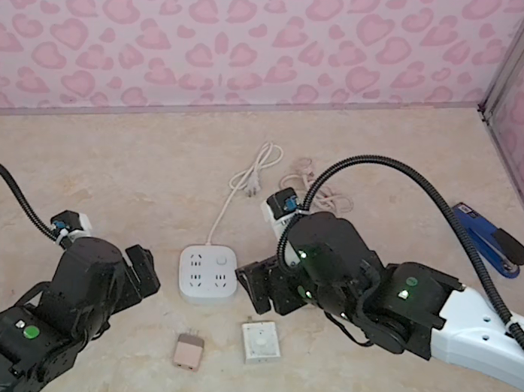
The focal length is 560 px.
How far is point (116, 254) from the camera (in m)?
0.630
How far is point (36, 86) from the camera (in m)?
1.221
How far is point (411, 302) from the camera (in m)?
0.543
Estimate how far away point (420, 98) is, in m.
1.253
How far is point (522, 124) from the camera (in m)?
1.158
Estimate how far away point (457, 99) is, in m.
1.253
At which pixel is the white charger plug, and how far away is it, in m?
(262, 339), 0.876 m
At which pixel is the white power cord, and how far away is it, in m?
(241, 180), 1.094 m
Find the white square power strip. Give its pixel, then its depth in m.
(207, 273), 0.951 m
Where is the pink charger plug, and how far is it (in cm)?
(189, 346), 88.1 cm
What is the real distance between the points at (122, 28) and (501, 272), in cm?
82.3
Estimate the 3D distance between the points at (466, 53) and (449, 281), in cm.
76.7
